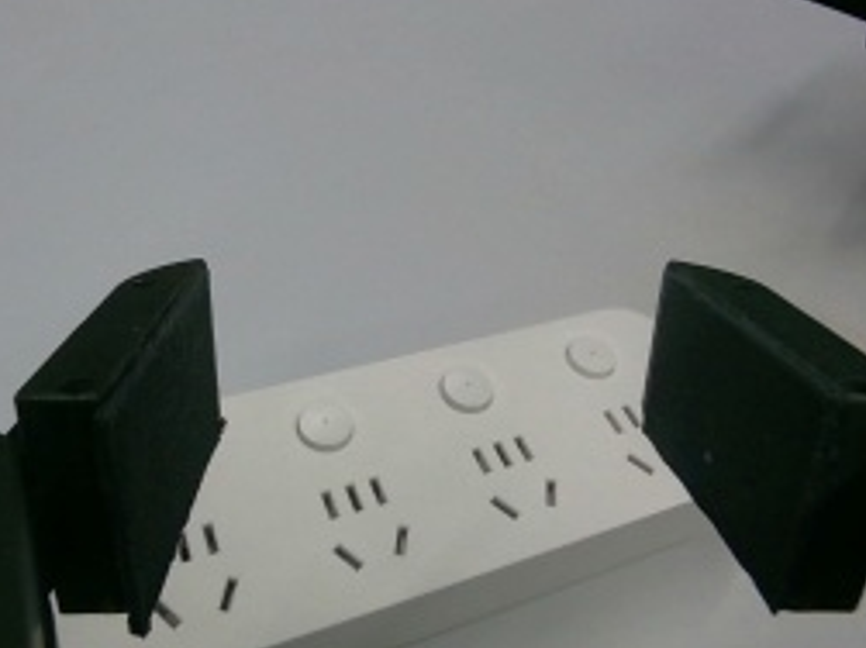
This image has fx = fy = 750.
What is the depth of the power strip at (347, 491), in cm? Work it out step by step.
True span: about 7.1 cm
Edges: (309, 382), (401, 642)
Apparent span = sqrt((401 - 309)^2 + (642 - 382)^2) = 276 px
Depth = focal length * true span / apparent span = 750 * 7.1 / 276 = 19.3 cm
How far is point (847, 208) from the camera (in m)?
0.346
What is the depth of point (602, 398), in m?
0.216
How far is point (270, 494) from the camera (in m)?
0.184
